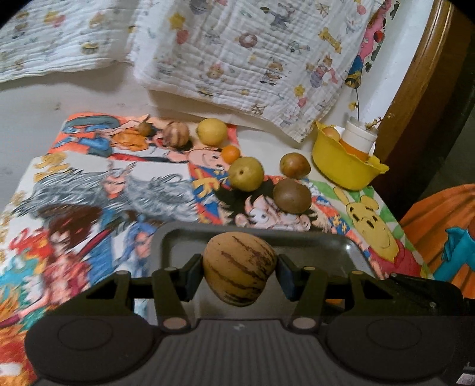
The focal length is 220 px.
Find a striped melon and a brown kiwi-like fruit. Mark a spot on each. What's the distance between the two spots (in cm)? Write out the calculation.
Striped melon: at (240, 262), depth ≈ 13.3 cm
Brown kiwi-like fruit: at (292, 197), depth ≈ 32.3 cm
Offset across the image ≈ 9.2 cm
Depth offset = 32.3 - 13.3 = 19.0 cm
Distance = sqrt(offset across the image^2 + depth offset^2) = sqrt(9.2^2 + 19.0^2) = 21.1 cm
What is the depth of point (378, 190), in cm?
61.7
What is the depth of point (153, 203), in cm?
26.0
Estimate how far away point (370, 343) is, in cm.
4.3
